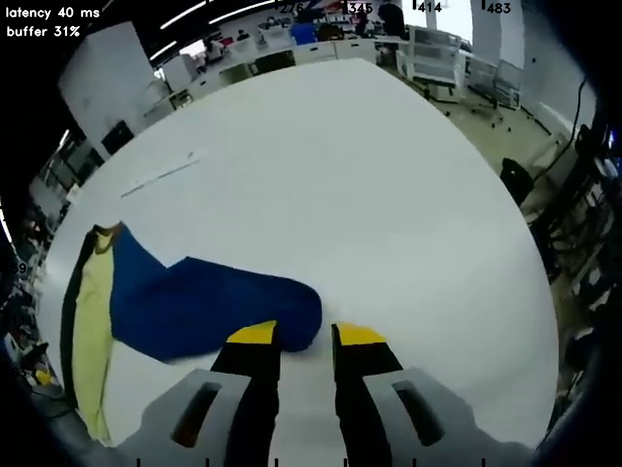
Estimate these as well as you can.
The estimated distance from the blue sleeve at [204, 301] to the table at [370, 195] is nineteen centimetres.
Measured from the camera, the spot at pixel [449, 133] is twenty-three centimetres away.
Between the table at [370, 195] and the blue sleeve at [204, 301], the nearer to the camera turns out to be the blue sleeve.
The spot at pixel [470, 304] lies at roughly twelve centimetres from the camera.
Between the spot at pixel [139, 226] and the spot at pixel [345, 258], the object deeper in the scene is the spot at pixel [139, 226].
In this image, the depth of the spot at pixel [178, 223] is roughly twenty-four centimetres.
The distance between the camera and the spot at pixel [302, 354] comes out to thirteen centimetres.
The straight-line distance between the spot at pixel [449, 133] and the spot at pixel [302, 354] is thirty-five centimetres.
